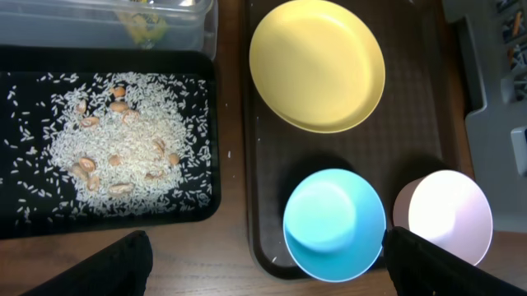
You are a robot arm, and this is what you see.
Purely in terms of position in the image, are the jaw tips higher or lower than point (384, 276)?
Higher.
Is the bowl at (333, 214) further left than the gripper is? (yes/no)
No.
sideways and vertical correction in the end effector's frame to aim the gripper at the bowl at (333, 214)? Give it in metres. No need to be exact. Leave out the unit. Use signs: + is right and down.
0.08, 0.14
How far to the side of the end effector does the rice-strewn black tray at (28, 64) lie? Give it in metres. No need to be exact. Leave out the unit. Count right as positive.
-0.25
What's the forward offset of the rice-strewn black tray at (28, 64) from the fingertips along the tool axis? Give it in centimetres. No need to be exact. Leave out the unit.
22
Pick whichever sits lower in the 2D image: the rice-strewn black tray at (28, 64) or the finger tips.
The finger tips.
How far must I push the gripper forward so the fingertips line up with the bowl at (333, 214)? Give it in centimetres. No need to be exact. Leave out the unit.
19
